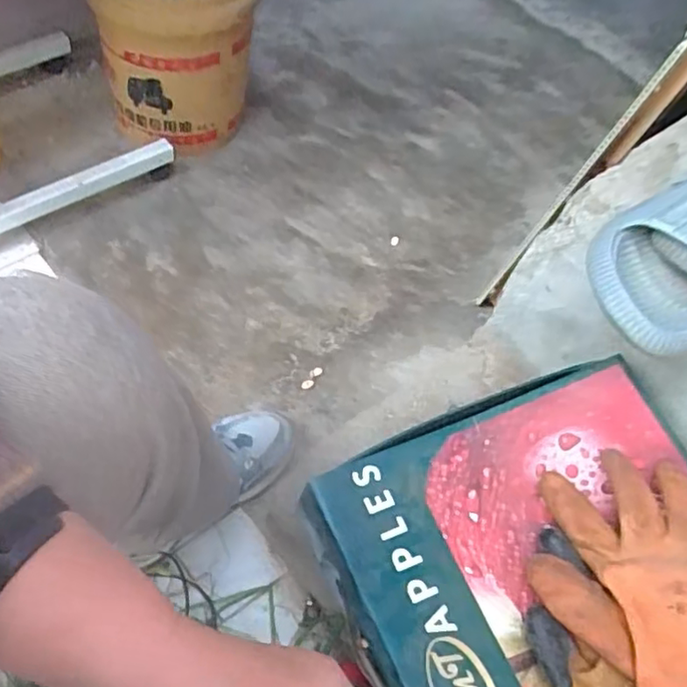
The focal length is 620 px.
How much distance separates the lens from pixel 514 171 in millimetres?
1144

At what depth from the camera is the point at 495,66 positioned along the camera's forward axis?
1279 mm

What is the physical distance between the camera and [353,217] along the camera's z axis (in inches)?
41.02

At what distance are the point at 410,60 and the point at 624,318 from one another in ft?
3.156

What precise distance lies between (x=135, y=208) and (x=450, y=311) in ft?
1.658

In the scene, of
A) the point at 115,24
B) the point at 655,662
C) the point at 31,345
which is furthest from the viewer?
the point at 115,24

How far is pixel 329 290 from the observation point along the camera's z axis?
950 mm

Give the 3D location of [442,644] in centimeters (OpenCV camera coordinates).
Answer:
(6.7, 20.8, 41.7)

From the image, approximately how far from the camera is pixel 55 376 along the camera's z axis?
28.5 centimetres

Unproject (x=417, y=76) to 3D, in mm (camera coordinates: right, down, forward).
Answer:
(116, -464, 1249)

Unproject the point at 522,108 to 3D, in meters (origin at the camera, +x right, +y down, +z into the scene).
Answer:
(0.295, -0.394, 1.240)

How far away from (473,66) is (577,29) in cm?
23.6

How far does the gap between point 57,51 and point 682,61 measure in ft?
3.002

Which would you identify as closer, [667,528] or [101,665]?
[101,665]

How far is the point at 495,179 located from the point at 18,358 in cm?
96.0

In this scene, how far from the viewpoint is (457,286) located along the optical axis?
975mm

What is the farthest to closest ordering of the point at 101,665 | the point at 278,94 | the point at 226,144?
the point at 278,94
the point at 226,144
the point at 101,665

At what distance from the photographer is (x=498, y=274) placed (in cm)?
95.4

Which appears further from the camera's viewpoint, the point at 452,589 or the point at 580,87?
the point at 580,87

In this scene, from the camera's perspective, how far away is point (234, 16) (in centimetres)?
89.6

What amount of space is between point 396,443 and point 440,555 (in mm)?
89

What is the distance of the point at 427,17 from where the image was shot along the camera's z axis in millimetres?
1364

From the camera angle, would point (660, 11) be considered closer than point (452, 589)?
No
